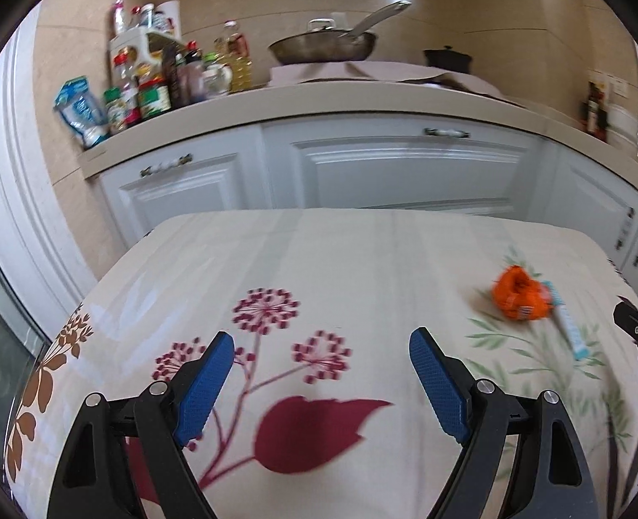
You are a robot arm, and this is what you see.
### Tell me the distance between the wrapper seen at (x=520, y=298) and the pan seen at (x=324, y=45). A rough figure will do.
~68 cm

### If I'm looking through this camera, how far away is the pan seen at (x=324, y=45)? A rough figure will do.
~49 cm

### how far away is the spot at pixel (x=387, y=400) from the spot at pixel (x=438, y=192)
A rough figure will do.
~55 cm

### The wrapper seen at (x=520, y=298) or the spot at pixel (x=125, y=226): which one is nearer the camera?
The wrapper seen at (x=520, y=298)

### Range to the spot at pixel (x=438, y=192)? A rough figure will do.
~57 cm

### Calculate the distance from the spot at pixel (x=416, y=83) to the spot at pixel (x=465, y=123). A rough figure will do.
~15 cm

